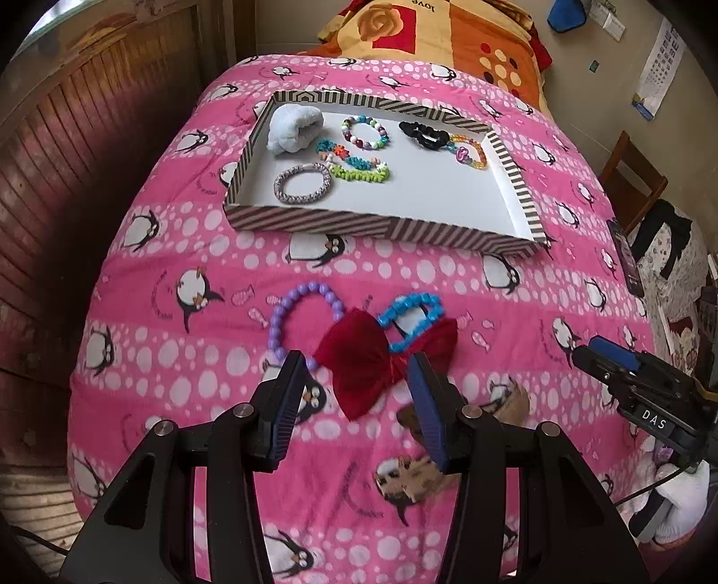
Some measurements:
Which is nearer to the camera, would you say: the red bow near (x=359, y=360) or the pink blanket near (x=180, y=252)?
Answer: the red bow
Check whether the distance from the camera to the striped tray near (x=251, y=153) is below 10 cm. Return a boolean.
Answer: false
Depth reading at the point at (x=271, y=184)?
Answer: 26.4 cm
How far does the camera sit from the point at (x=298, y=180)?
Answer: 27.0 cm
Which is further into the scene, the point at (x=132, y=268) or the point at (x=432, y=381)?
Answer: the point at (x=132, y=268)
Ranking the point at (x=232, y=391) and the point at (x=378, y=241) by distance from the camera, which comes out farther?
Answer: the point at (x=378, y=241)
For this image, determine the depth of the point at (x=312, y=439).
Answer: 18.1 cm
